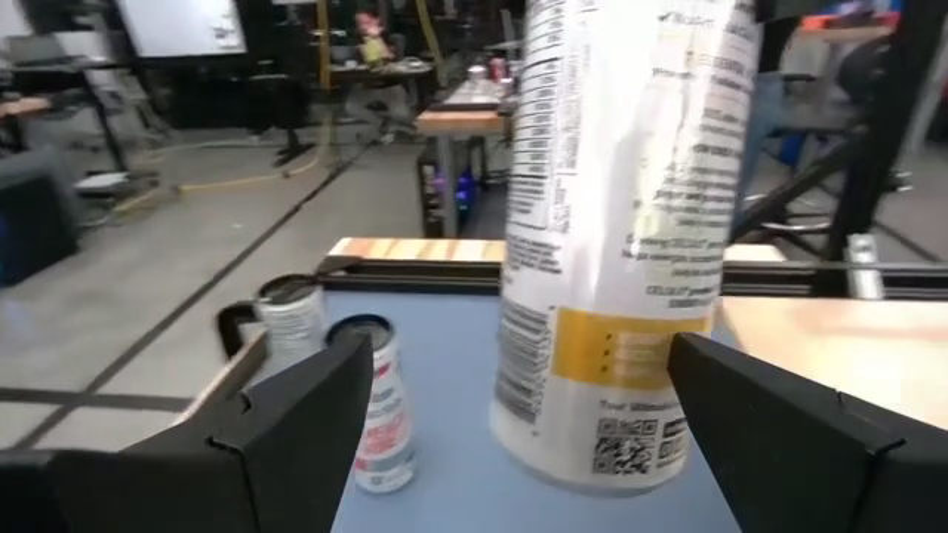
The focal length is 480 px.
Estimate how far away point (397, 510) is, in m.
0.450
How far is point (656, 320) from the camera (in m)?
0.107
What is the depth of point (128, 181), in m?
3.079
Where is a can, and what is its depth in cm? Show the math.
Pixel: (633, 119)
Endpoints: (506, 228), (723, 252)
Apparent size = sqrt((723 - 506)**2 + (252 - 228)**2) = 218 px
Physical size ~ 5.1 cm
Distance from the camera = focal length * physical size / apparent size = 480 * 5.1 / 218 = 11.2 cm
